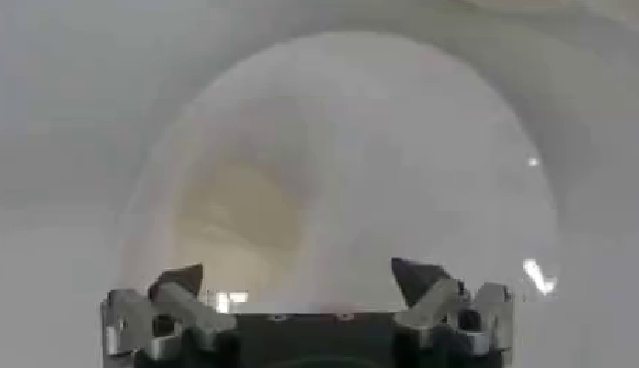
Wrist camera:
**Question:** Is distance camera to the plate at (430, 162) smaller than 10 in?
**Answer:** no

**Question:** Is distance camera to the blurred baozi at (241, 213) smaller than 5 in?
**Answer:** no

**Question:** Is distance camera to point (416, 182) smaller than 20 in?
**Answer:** yes

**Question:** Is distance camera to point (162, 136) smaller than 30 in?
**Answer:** yes

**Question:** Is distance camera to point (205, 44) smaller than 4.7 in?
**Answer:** no

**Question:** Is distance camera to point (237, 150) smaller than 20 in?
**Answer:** yes

